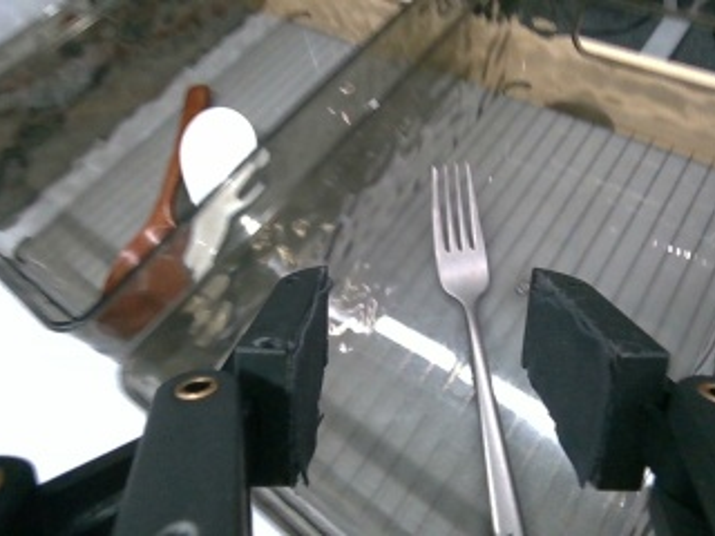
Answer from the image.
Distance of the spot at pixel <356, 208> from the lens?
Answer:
21.3 centimetres from the camera.
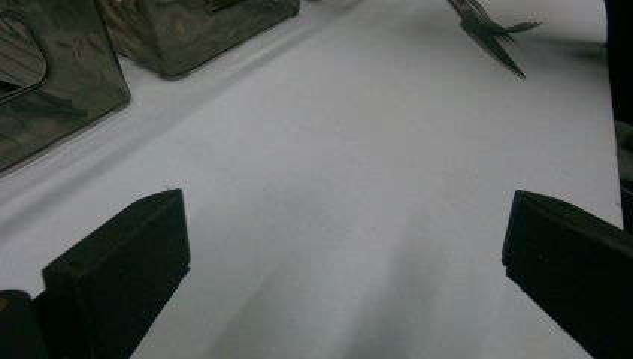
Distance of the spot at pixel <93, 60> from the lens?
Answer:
15.8 centimetres from the camera.
